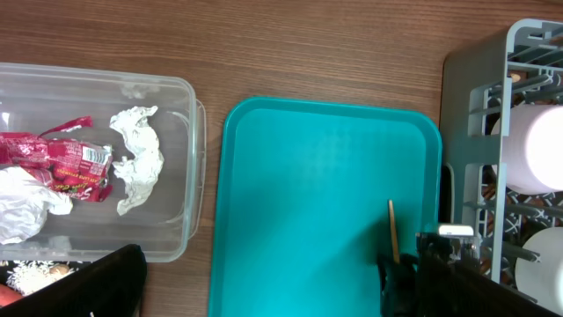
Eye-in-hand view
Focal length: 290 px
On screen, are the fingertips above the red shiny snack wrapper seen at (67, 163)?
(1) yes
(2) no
2
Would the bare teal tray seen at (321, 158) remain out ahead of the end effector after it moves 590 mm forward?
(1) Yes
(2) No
2
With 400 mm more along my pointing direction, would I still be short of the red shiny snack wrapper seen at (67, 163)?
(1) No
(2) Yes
1
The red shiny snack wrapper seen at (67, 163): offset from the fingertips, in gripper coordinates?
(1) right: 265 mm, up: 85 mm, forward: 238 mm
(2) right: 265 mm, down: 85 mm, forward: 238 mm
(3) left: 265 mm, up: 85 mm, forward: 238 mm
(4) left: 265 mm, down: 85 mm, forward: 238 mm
4
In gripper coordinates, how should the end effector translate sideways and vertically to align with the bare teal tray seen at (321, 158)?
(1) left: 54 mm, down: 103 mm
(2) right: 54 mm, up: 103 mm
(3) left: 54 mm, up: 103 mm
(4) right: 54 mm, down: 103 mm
4
